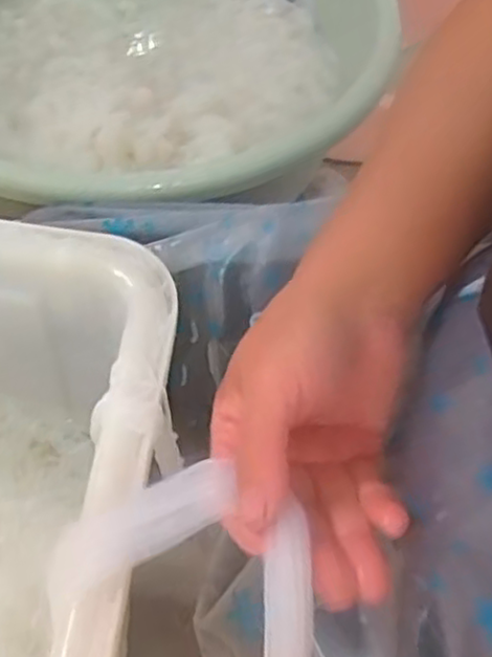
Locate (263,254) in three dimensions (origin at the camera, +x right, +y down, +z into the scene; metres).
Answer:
(0.010, -0.046, 0.450)

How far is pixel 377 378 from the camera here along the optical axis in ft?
1.06

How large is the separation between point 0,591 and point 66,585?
0.620ft

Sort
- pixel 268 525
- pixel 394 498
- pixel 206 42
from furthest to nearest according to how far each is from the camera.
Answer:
pixel 206 42
pixel 394 498
pixel 268 525

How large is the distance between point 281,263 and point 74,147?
9.53 inches

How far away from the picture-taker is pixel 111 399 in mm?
376

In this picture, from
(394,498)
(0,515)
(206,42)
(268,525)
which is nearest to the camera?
(268,525)

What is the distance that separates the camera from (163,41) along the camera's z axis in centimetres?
72.5

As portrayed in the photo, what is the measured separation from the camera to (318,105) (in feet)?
2.29

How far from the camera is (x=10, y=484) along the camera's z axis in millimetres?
528

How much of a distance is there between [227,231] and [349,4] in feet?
1.39

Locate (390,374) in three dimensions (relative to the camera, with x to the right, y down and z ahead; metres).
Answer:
(0.062, 0.019, 0.329)

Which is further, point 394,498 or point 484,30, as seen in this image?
point 484,30

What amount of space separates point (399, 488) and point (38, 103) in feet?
1.62

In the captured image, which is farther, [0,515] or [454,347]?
[0,515]

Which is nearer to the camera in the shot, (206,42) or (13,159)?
(13,159)

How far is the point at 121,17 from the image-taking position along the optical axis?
766mm

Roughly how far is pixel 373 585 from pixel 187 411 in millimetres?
210

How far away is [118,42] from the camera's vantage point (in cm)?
73.3

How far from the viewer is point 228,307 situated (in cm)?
44.3

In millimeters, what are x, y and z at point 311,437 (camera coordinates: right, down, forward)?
(28, 46, 328)

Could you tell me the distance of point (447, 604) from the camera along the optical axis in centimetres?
30.0

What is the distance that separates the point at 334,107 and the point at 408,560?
1.596 feet
